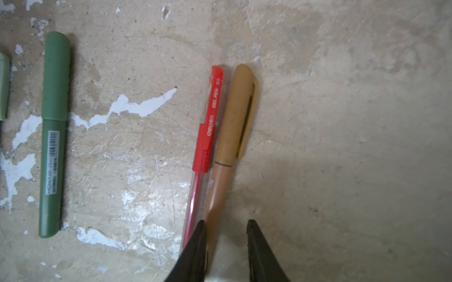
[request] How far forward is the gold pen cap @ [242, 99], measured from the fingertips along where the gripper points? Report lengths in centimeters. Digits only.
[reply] 3.4
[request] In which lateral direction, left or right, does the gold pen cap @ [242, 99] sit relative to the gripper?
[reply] right
